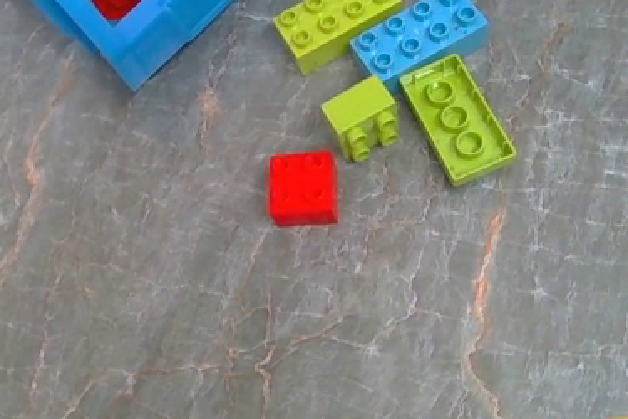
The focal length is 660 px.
1. Would you mind estimating how wide the red lego is? A rough figure will do.
34 mm
2. What's the distance from my viewpoint to the red lego? A rough figure will do.
321 mm
